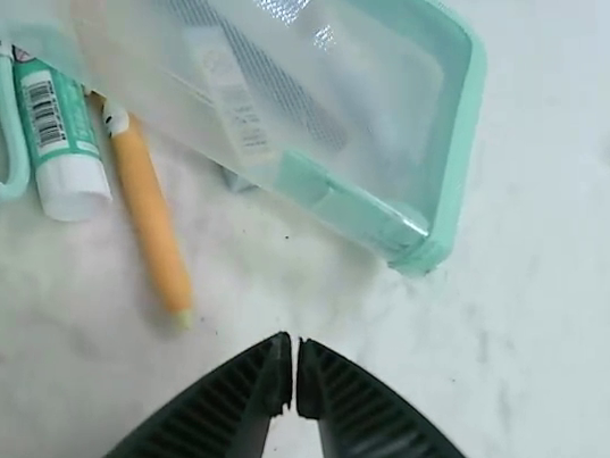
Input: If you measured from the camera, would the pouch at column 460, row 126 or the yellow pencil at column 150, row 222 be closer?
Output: The yellow pencil
